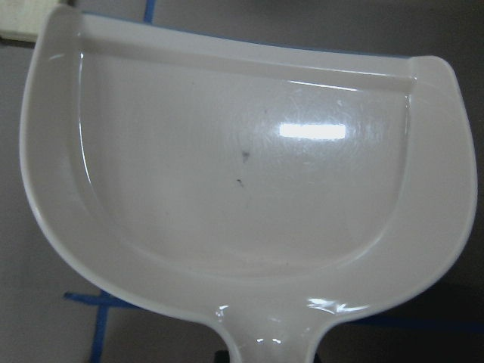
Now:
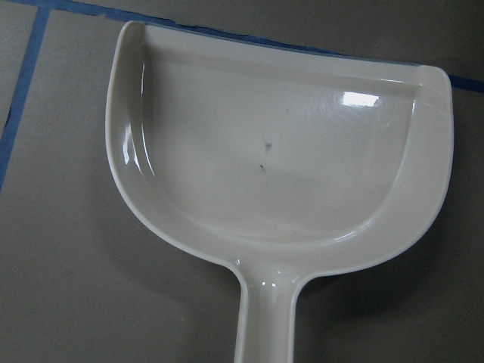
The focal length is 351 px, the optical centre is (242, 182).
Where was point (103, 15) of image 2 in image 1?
out of view
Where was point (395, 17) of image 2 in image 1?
out of view
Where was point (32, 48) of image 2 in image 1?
out of view
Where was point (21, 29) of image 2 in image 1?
out of view
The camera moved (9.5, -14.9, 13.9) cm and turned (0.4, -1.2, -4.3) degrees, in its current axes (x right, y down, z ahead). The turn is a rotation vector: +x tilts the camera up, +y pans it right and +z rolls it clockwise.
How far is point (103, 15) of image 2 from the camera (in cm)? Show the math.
Same point in image 1: out of view, so can't triangulate
Depth ≈ 27.1 cm
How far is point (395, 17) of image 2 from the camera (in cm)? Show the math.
Same point in image 1: out of view, so can't triangulate
Depth ≈ 29.0 cm
